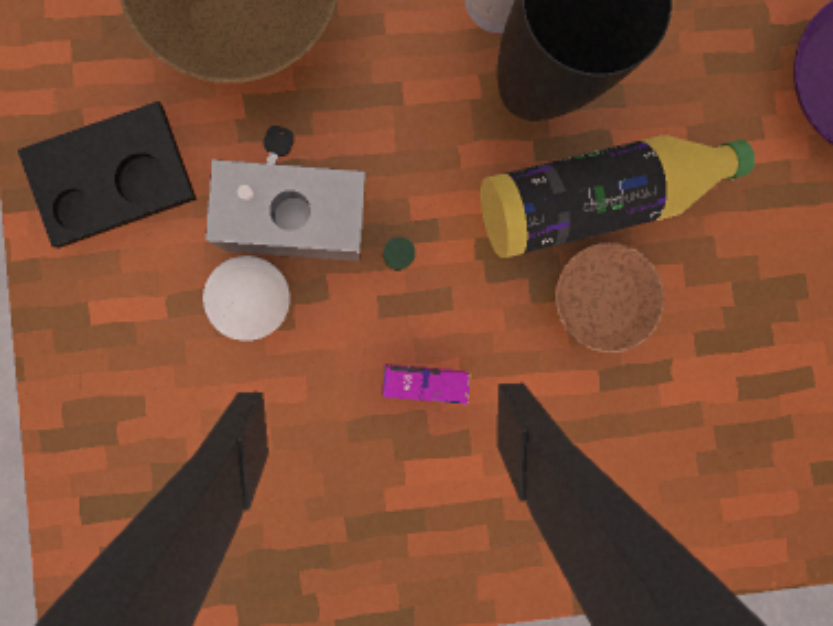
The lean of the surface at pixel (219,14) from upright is 90°.
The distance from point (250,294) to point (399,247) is 12.9 centimeters.
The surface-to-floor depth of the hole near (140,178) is 1.1 centimeters.
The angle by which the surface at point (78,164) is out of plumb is 90°.
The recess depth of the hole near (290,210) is 2.6 centimeters.
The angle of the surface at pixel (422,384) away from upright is 90°.
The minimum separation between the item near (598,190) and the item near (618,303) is 0.8 centimeters.
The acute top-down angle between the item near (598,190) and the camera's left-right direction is 14°.
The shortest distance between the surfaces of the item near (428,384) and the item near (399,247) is 8.0 centimeters.
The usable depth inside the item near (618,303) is 2.0 centimeters.
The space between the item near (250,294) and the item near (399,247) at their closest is 8.2 centimeters.
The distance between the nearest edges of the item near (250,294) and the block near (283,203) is 0.6 centimeters.
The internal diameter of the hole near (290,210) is 3.0 centimeters.
